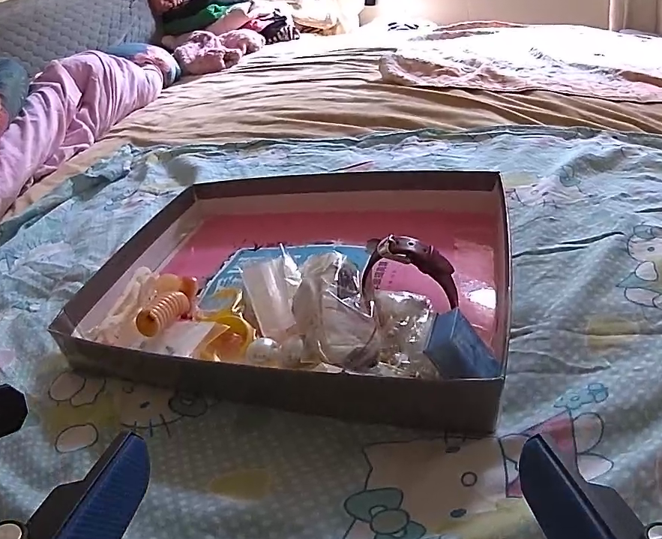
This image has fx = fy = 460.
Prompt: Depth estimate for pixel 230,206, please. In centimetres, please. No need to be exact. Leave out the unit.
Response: 45

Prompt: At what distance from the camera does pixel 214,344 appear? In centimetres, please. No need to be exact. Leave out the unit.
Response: 27

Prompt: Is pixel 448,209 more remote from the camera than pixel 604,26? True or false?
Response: false

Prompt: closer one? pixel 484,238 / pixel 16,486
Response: pixel 16,486

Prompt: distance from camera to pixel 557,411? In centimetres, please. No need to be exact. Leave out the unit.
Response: 20

